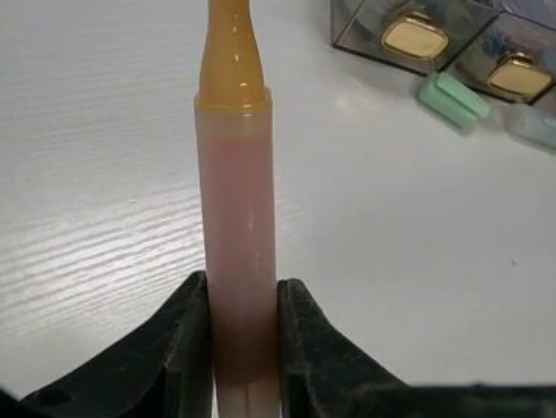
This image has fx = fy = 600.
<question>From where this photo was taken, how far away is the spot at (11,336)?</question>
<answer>238mm or so.</answer>
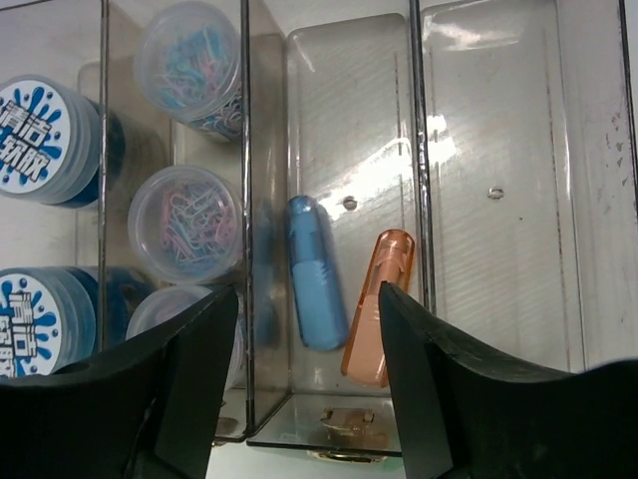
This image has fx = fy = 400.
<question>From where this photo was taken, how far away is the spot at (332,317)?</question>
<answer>211mm or so.</answer>
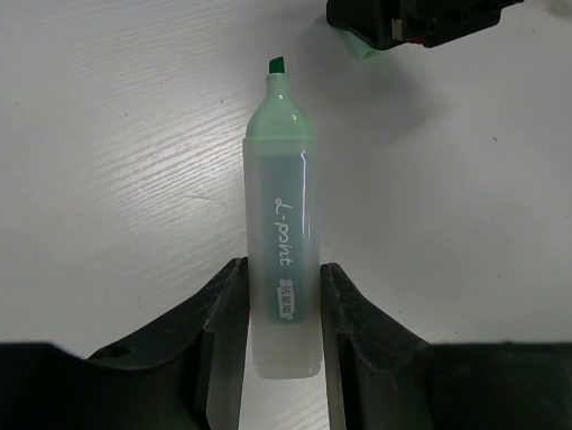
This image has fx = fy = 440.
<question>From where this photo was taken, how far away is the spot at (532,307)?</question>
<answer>263mm or so.</answer>
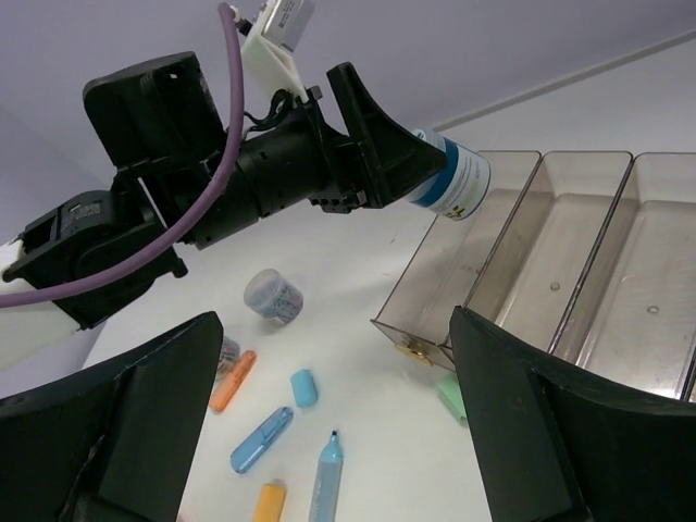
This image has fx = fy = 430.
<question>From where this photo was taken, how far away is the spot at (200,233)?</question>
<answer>282mm or so.</answer>
